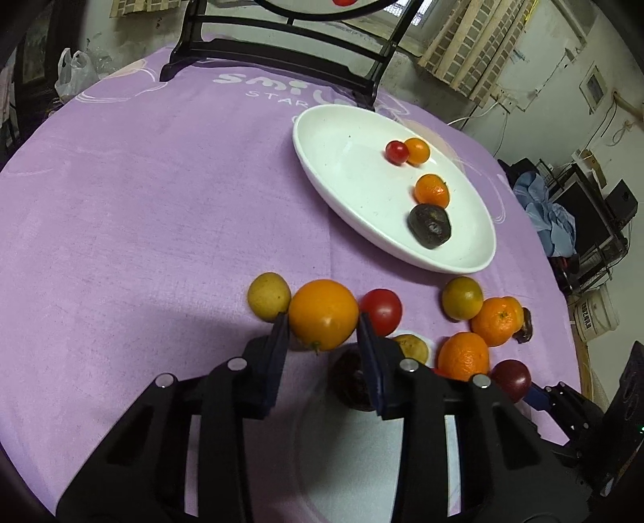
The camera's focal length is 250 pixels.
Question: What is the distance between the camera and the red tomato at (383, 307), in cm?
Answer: The distance between the lens and the red tomato at (383, 307) is 14.5cm.

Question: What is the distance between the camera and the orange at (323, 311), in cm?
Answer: The distance between the lens and the orange at (323, 311) is 10.9cm.

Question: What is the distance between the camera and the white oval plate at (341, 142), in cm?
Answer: The distance between the lens and the white oval plate at (341, 142) is 27.0cm.

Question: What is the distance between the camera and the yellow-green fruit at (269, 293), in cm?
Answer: The distance between the lens and the yellow-green fruit at (269, 293) is 12.9cm.

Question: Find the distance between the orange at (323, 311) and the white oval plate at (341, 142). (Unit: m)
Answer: The straight-line distance between the orange at (323, 311) and the white oval plate at (341, 142) is 0.227m.

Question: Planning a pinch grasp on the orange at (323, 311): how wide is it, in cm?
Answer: Side to side, the width of the orange at (323, 311) is about 3.4cm.

